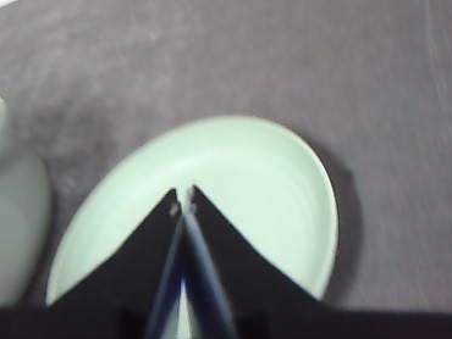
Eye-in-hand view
### In 3D, how far are the fingertips from the plate near 260,184?
25.1 centimetres.

